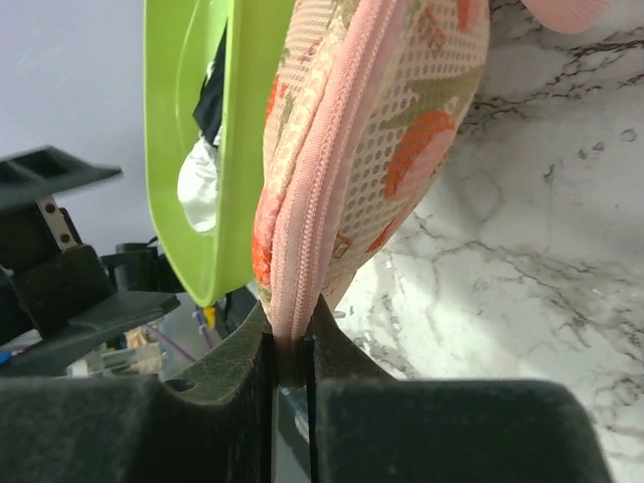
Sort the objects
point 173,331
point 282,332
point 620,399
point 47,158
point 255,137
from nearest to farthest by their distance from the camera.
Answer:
point 282,332 → point 620,399 → point 47,158 → point 255,137 → point 173,331

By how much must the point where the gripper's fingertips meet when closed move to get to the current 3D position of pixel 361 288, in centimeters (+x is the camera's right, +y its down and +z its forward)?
(4.1, 1.8, 19.9)

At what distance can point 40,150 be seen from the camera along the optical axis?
245 mm

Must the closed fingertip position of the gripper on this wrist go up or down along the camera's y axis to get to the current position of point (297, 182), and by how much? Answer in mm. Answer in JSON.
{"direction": "up", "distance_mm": 31}

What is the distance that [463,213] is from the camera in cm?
25.7

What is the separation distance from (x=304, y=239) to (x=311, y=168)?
0.015 m

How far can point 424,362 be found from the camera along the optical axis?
0.980ft

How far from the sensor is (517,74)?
21.9cm

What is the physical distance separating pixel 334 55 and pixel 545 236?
17.7cm

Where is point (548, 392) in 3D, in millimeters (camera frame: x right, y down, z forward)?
(17, 12, 33)

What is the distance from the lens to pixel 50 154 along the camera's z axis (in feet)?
0.792

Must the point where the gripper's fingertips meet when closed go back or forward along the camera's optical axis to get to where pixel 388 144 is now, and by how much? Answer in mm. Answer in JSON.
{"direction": "back", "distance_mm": 50}

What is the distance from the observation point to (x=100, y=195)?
2.657ft

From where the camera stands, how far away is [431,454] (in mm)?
30

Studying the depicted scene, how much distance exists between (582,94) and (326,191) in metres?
0.168

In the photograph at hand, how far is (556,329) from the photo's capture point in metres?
0.217

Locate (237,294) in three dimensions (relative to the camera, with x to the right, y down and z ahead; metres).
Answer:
(-0.110, 0.069, 0.571)

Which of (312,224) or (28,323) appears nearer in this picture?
(312,224)

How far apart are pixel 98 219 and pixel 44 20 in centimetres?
34.3

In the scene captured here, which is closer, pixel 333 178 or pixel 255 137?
pixel 333 178

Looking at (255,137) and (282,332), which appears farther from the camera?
(255,137)

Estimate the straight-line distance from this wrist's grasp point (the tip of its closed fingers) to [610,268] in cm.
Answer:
14.5

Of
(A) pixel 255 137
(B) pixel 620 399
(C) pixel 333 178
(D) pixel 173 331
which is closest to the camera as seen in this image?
(C) pixel 333 178

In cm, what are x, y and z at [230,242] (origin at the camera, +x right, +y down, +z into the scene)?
(-8.2, 0.0, 39.2)

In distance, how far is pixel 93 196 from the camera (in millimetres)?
804

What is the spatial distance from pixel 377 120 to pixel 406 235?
21.3cm
